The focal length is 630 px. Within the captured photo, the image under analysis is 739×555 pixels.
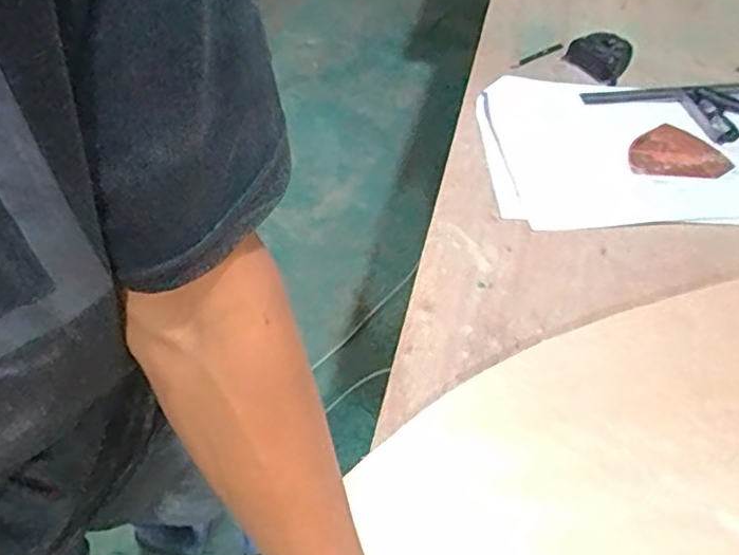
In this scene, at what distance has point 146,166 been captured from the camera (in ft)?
0.69

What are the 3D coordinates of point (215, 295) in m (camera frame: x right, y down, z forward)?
(-0.066, 0.008, 0.265)

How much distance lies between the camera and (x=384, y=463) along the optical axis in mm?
505

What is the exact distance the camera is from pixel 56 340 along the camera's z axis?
0.801 feet

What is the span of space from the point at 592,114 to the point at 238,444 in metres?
0.69

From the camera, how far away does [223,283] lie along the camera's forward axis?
0.863ft

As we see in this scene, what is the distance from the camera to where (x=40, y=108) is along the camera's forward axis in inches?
7.00

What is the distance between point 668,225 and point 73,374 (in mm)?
628

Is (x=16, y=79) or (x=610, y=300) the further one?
(x=610, y=300)

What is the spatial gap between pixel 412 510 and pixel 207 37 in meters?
0.39

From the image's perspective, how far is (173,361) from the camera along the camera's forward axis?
10.91 inches

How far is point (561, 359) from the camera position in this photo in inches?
22.49

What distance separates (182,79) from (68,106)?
1.46 inches

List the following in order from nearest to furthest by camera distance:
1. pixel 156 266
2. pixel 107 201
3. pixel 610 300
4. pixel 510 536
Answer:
pixel 107 201 < pixel 156 266 < pixel 510 536 < pixel 610 300

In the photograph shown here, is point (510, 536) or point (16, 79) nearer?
point (16, 79)

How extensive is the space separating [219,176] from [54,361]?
106mm

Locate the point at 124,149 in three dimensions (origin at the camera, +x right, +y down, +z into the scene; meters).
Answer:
(-0.080, -0.042, 0.201)

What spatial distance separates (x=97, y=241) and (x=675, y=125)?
77.4cm

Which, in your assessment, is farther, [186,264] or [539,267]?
[539,267]

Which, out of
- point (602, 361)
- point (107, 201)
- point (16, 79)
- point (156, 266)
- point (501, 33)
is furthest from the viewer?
point (501, 33)

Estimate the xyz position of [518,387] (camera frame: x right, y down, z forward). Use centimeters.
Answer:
(12.9, 9.6, 55.4)

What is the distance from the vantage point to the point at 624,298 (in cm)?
63.3

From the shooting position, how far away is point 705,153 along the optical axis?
777 mm
